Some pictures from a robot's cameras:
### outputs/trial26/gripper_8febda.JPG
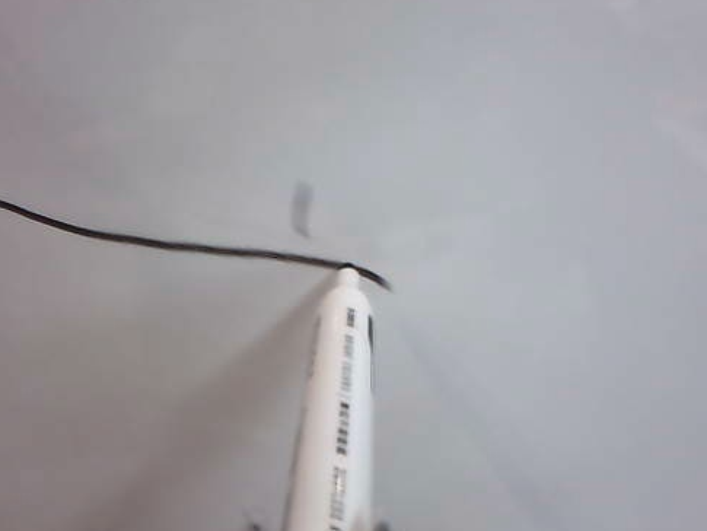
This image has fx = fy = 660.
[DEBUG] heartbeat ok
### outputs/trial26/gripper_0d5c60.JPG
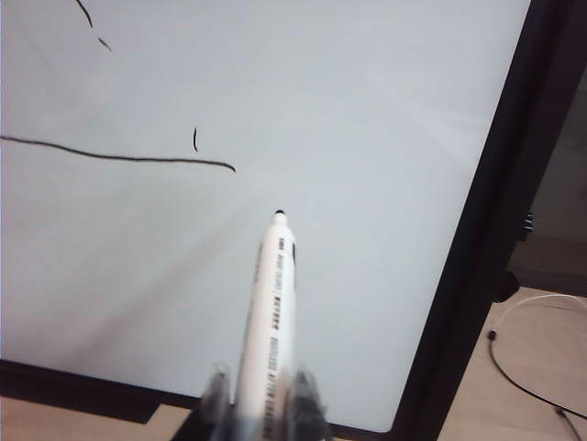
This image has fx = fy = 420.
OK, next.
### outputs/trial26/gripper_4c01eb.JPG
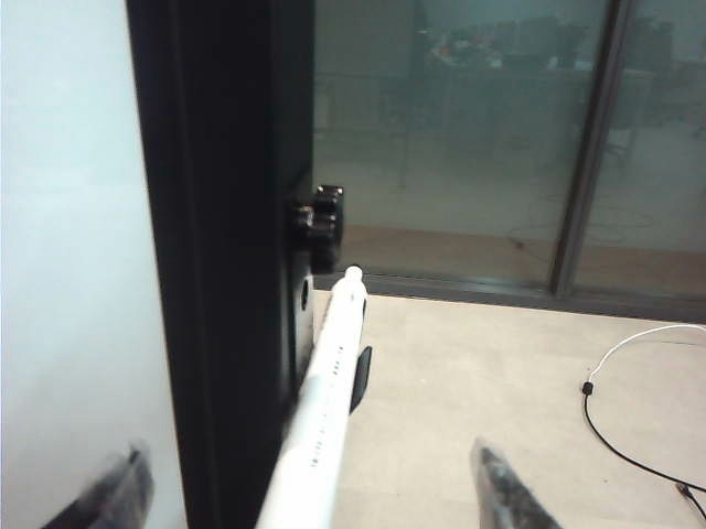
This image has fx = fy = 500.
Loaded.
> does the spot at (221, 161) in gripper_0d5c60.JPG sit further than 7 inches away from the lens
Yes.
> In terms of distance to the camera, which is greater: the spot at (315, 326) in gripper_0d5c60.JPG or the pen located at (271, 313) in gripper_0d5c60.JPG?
The spot at (315, 326) in gripper_0d5c60.JPG.
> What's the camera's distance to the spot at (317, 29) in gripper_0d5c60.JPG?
10.3 inches.
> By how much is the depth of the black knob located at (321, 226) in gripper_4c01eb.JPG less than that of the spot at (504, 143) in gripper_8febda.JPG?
2.3 inches.
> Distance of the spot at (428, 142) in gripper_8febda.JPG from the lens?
7.3 inches.
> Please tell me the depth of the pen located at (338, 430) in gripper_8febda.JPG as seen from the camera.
4.6 inches.
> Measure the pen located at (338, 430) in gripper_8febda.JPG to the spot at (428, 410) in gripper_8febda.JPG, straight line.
3.8 inches.
